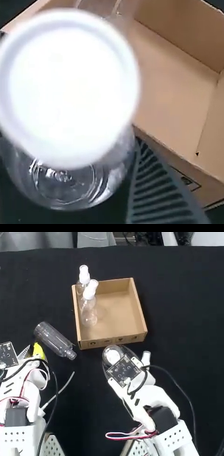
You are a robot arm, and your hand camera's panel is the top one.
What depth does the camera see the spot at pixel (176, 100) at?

26.1 cm

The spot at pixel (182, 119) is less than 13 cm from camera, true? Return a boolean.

false

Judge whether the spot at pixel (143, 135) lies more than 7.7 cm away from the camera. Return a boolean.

true

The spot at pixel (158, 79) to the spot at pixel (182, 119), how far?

3.5 cm

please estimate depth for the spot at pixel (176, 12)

29.1 cm

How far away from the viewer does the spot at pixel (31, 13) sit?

18.0 cm

